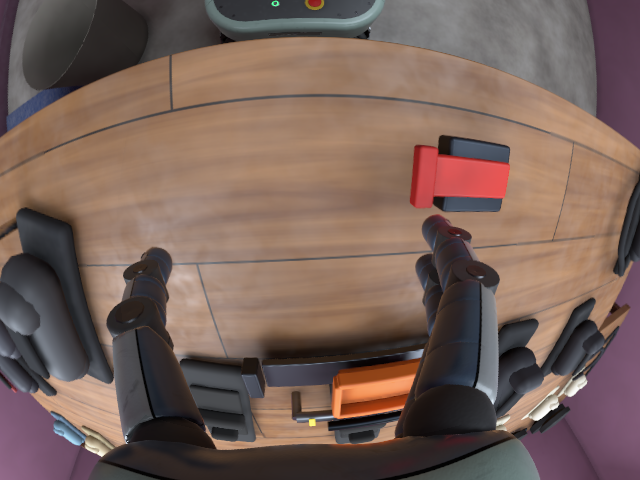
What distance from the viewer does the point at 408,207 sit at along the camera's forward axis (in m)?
0.221

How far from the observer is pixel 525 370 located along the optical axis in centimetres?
27.1

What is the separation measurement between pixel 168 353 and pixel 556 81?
1.682 m

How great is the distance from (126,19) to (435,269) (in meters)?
1.032

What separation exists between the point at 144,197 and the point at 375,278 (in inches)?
9.20

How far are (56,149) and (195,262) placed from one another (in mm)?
206

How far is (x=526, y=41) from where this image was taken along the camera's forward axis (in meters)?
0.675

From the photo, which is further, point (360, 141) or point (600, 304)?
point (600, 304)

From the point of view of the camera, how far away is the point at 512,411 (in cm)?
57.3

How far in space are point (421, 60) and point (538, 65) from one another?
1326 mm

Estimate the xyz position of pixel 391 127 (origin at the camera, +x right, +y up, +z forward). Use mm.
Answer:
(58, 91, 190)

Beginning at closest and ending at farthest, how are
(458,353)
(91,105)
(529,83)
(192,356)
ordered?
(458,353)
(91,105)
(529,83)
(192,356)

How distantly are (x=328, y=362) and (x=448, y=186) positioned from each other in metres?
0.212

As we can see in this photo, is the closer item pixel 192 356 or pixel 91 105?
pixel 91 105

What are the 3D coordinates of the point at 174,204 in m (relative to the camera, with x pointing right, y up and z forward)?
(-0.127, 0.031, 0.201)

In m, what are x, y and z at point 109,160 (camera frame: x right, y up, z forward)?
(-0.193, 0.073, 0.174)

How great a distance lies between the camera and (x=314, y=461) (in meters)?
0.026

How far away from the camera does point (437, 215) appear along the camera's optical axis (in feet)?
0.404

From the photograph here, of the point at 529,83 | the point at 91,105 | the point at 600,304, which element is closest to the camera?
the point at 91,105

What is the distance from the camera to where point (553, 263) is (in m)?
0.279

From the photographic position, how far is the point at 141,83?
0.496 feet

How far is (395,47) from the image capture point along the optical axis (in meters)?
0.160

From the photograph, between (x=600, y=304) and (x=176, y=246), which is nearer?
(x=176, y=246)
